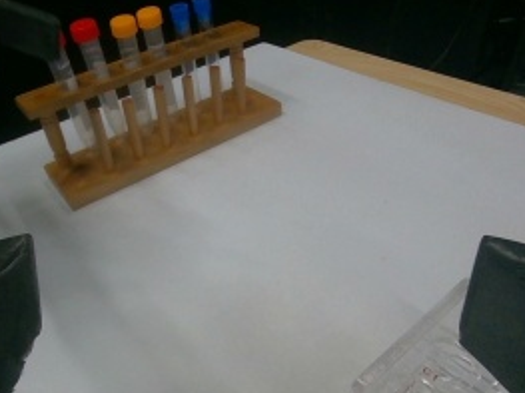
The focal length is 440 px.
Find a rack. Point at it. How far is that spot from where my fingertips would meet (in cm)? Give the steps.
Where the fingertips would meet: pixel (239, 252), depth ≈ 11.2 cm
Rack: pixel (88, 172), depth ≈ 39.4 cm
Forward = object depth - fingertip depth = 39.4 - 11.2 = 28.2 cm
Right of the fingertips ≈ -11.4 cm
Down from the fingertips ≈ -5.6 cm
Distance = sqrt(forward^2 + right^2 + down^2) = sqrt(28.2^2 + (-11.4)^2 + (-5.6)^2) = 30.9 cm
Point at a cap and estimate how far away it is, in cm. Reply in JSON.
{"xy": [82, 26], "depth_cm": 33.7}
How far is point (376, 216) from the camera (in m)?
0.329
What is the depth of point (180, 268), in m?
0.312
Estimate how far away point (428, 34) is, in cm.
142.4
